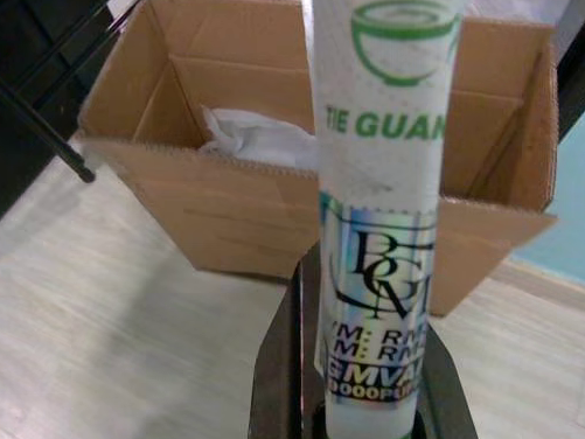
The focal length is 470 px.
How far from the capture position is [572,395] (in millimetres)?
659

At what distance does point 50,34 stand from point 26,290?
411 millimetres

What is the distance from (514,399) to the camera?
65.2 cm

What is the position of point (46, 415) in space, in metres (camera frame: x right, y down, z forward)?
(-0.349, 0.276, 0.686)

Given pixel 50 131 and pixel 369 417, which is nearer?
pixel 369 417

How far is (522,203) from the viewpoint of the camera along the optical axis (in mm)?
430

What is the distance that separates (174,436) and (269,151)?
0.408 meters

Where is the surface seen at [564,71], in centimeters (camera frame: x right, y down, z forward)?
(24.3, -13.2, 41.1)

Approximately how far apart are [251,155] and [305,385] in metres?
0.566

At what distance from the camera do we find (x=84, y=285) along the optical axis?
769mm

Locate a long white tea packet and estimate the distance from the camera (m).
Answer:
(383, 153), 0.049 m

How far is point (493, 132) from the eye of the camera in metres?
0.521

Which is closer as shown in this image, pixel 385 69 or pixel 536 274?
pixel 385 69

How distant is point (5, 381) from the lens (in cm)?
71.0

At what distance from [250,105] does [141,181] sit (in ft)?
0.609

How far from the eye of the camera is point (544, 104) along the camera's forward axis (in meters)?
0.412

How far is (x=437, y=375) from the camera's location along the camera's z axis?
0.073 m

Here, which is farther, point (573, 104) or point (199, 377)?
point (199, 377)
